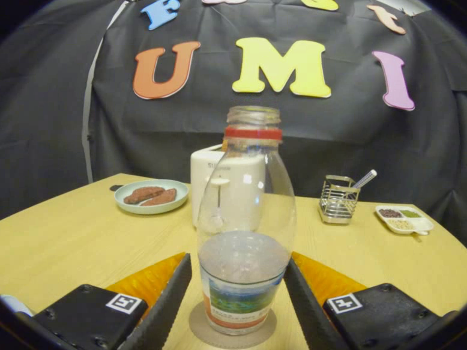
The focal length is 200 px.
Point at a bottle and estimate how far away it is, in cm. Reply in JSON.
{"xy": [247, 216], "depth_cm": 10.0}
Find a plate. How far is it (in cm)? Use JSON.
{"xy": [151, 183], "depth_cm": 58.7}
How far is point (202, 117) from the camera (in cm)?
66.7
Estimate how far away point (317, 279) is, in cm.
10.0
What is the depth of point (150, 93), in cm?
70.4
